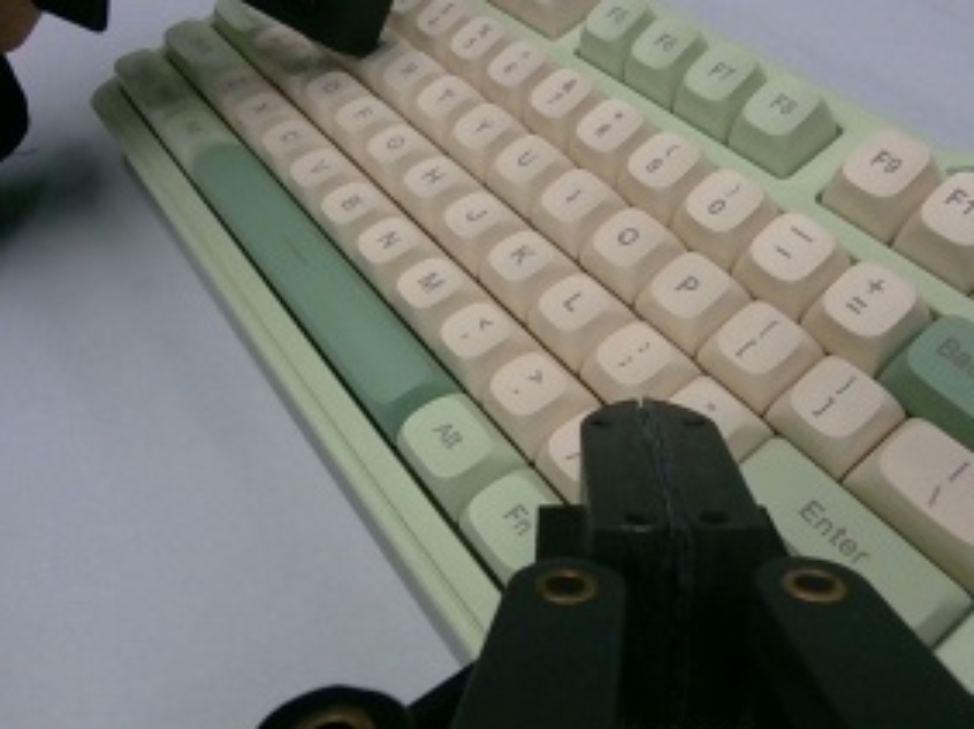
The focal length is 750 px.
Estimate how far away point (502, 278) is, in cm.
16.3
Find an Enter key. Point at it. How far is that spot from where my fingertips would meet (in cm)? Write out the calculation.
Where the fingertips would meet: at (634, 471), depth: about 11.2 cm
Enter key: at (837, 530), depth: about 12.1 cm
Ahead = object depth - fingertip depth = 12.1 - 11.2 = 0.9 cm
Right of the fingertips: about 3.4 cm
Down from the fingertips: about 1.0 cm
Total distance = sqrt(ahead^2 + right^2 + down^2) = sqrt(0.9^2 + 3.4^2 + 1.0^2) = 3.7 cm
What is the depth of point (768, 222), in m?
0.154
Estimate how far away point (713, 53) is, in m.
0.176
